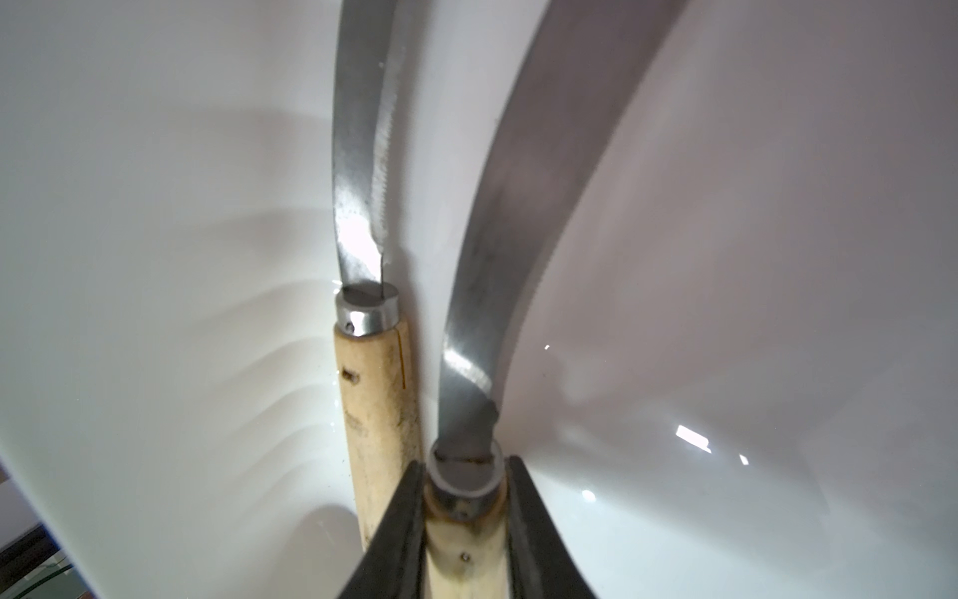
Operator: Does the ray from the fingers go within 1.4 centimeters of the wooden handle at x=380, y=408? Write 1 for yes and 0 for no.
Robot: 0
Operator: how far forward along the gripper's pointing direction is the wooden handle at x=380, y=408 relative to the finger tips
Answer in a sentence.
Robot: In the gripper's forward direction, the gap from the tips to the wooden handle at x=380, y=408 measures 0.9 centimeters.
